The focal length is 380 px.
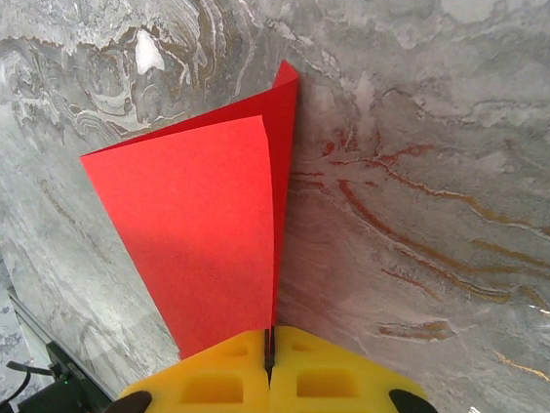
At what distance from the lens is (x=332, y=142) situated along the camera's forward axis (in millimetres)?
114

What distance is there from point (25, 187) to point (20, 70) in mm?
136

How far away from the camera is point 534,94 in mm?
78

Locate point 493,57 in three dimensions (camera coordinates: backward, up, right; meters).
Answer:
(-0.081, 0.032, 0.046)

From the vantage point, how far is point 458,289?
0.10 m

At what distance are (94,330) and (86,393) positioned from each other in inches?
5.10

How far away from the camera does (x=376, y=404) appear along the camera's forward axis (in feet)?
0.20

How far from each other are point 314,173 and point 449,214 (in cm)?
4.2

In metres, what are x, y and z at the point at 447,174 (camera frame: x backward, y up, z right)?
(-0.095, 0.008, 0.043)

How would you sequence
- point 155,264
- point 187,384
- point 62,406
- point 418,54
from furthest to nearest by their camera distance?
point 62,406
point 155,264
point 418,54
point 187,384

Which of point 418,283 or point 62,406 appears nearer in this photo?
point 418,283

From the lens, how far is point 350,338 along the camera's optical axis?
0.14 meters

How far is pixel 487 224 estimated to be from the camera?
0.09m

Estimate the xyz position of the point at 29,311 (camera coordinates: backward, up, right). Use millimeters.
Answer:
(-565, -160, -373)

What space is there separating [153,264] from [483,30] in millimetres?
121

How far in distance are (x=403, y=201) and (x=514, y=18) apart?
4.8 cm

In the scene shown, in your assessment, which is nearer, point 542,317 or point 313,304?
point 542,317

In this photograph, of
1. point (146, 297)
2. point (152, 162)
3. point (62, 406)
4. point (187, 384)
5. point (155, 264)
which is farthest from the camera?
point (62, 406)

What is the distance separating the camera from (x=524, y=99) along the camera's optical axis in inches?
3.14

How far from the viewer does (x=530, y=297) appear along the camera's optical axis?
9.1 cm

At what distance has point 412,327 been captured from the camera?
11.6 centimetres

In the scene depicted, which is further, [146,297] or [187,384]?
[146,297]

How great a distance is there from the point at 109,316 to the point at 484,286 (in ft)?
0.96
